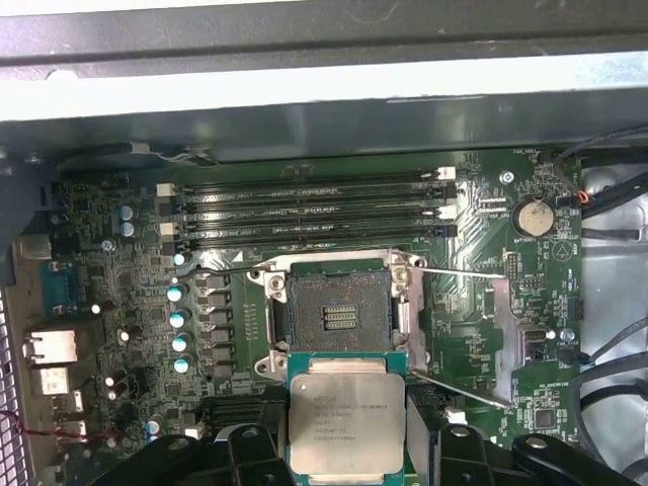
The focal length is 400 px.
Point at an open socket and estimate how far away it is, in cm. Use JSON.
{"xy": [339, 315], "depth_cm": 23.4}
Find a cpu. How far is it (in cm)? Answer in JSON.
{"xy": [346, 415], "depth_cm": 14.3}
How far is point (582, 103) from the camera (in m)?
0.14
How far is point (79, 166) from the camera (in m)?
0.20
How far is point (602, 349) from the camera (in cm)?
20.2
